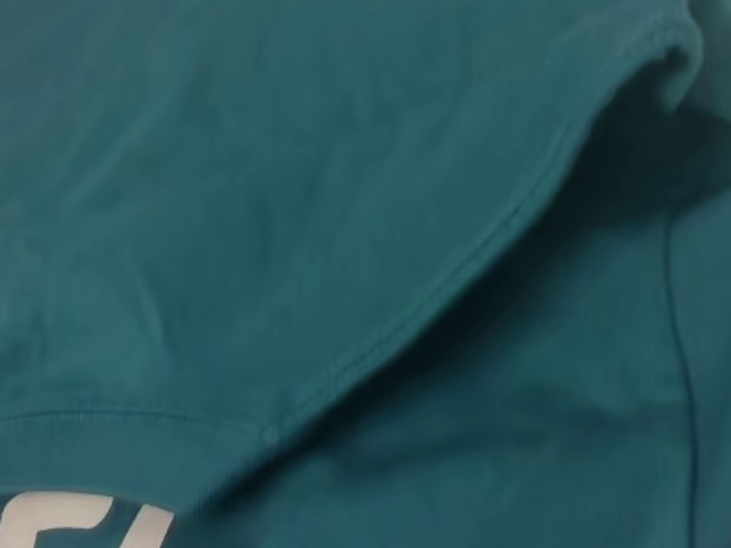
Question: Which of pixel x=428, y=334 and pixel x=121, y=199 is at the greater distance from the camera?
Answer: pixel x=121, y=199

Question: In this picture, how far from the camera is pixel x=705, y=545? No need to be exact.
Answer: 214 millimetres

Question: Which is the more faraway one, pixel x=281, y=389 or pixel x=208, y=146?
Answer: pixel x=208, y=146

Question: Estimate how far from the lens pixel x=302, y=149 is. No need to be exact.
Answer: 331 millimetres

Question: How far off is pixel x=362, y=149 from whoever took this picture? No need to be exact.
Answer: 321 millimetres

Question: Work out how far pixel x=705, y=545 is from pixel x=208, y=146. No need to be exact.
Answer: 203 millimetres

